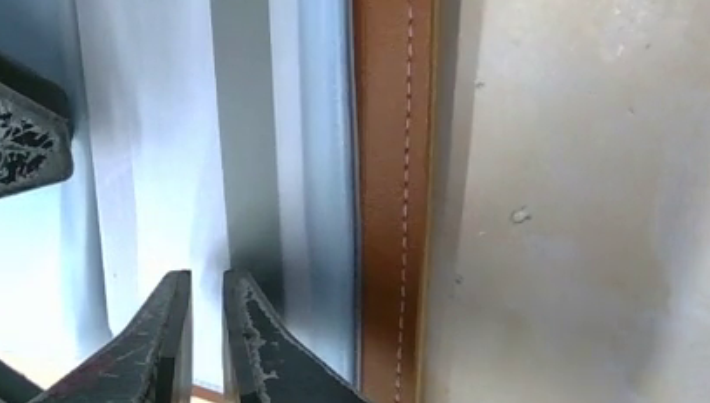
**Question:** I'd like the distance from the camera to the spot at pixel (x=470, y=218). In mm, please. Number only.
**Answer:** 131

**Question:** For this image, is the camera closer to the card holder at (x=396, y=107) or not, when compared with the spot at pixel (x=89, y=60)? Answer yes or no.
**Answer:** yes

**Question:** The spot at pixel (x=218, y=285) vs the spot at pixel (x=349, y=65): is the first one nearer the camera? Answer yes or no.
**Answer:** no

**Question:** Say the depth of the spot at pixel (x=264, y=74). In mm, please. Number only.
**Answer:** 134

**Question:** Camera distance of the spot at pixel (x=175, y=27), in mm? Number only.
**Answer:** 139

